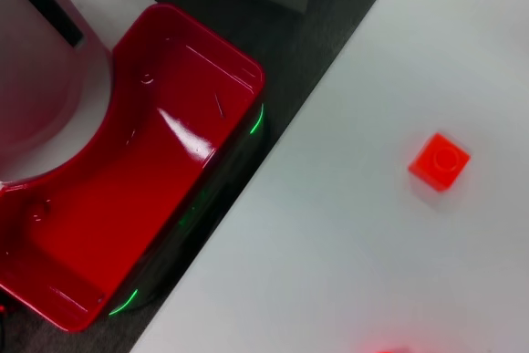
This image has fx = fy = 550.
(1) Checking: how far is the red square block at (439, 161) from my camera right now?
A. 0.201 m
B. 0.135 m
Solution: A
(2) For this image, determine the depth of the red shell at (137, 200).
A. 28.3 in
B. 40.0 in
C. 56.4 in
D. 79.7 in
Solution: A
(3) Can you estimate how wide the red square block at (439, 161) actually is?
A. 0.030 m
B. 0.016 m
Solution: B
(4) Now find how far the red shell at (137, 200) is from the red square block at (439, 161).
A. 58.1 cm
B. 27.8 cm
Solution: A
